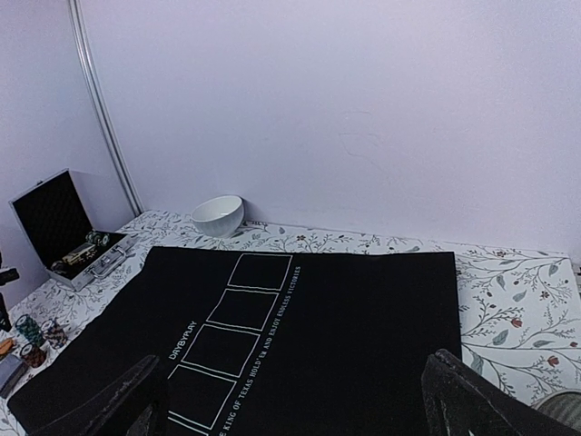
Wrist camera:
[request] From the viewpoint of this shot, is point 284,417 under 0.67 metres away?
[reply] yes
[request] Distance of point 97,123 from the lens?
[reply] 0.813 metres
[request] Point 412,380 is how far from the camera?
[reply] 0.281 metres
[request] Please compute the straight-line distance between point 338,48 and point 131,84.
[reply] 0.577 metres
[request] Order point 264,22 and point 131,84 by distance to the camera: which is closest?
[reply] point 264,22
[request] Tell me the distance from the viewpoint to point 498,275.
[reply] 0.379 metres
